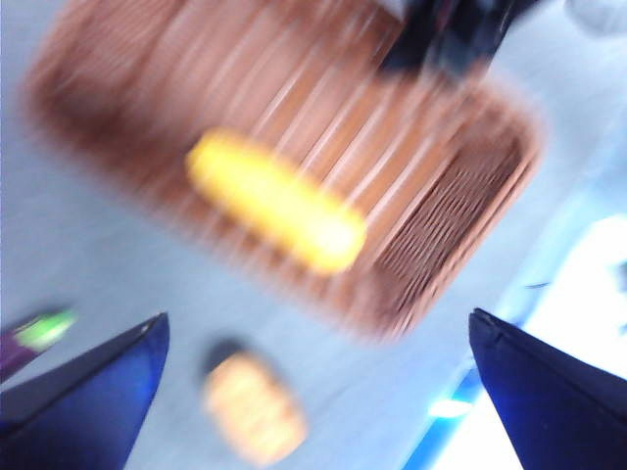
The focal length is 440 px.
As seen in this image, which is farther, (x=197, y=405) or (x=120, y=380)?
(x=197, y=405)

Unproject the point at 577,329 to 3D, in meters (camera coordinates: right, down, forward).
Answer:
(0.266, 0.098, 0.464)

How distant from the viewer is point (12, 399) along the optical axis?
2.95 inches

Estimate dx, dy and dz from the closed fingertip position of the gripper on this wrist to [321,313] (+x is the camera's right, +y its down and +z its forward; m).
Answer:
(0.001, 0.048, 0.290)

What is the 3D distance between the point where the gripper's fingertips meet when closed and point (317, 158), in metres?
0.286

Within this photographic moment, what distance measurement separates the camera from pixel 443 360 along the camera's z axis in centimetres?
43.4

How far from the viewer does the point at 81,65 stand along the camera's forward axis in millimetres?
379

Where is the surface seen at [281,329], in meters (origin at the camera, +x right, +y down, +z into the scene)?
(-0.037, 0.089, 0.418)

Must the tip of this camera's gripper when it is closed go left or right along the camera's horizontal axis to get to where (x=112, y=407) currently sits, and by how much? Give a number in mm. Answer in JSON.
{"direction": "left", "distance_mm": 43}

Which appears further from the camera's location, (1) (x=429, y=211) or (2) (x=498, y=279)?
(2) (x=498, y=279)

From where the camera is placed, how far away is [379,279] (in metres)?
0.423

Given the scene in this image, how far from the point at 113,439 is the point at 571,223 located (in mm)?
539

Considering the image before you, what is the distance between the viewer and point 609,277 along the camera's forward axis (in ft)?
1.588

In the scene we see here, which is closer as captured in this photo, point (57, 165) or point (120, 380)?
point (120, 380)

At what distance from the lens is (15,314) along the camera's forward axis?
390 millimetres

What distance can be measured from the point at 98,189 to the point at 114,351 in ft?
1.213

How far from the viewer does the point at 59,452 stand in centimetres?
5.1

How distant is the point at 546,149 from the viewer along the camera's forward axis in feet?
1.659

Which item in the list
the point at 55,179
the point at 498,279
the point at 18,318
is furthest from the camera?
the point at 498,279

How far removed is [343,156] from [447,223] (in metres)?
0.113

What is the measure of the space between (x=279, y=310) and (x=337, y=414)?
12.92 inches

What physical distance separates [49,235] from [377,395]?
415 millimetres

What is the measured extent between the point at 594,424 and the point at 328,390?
0.183 feet

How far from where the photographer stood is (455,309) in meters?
0.445

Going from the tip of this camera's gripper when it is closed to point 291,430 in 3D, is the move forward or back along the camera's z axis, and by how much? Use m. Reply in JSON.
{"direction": "back", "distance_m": 0.052}

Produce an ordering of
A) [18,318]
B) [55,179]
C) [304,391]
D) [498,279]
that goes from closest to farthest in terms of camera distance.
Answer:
1. [304,391]
2. [18,318]
3. [55,179]
4. [498,279]

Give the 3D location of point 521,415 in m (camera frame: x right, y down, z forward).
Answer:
(0.045, 0.040, 0.100)
